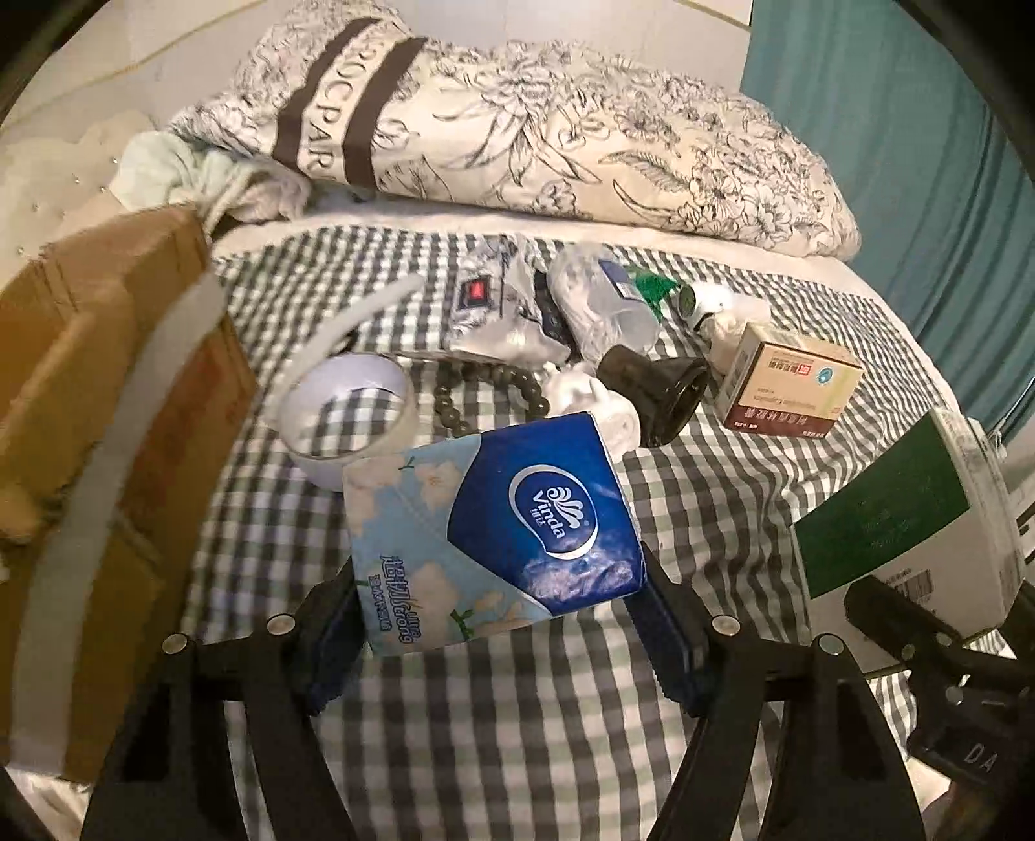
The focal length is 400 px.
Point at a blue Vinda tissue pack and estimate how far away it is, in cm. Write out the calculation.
Location: (504, 530)
Edge pixels: (467, 436), (512, 629)
Apparent span = sqrt((512 - 467)**2 + (629 - 436)**2) = 198 px
Real span ~ 4.9 cm
Distance = focal length * real span / apparent span = 400 * 4.9 / 198 = 9.9 cm
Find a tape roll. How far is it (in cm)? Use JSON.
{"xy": [343, 375], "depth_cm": 23.9}
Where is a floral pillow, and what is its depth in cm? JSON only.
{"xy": [548, 129], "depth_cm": 35.7}
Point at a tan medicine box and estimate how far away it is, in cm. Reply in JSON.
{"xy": [788, 383], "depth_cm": 21.6}
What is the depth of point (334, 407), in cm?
23.8
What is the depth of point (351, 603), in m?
0.084
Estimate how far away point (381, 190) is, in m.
0.400
